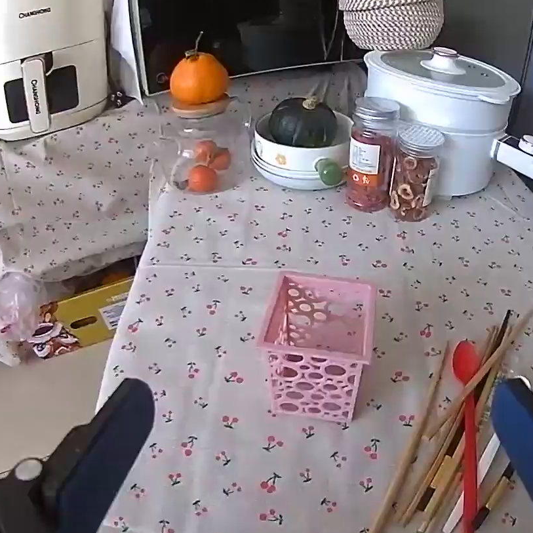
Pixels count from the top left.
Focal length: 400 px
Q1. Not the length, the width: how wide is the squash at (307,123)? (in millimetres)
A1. 98 millimetres.

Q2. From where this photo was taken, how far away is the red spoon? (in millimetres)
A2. 357 millimetres.

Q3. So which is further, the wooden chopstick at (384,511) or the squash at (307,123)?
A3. The squash.

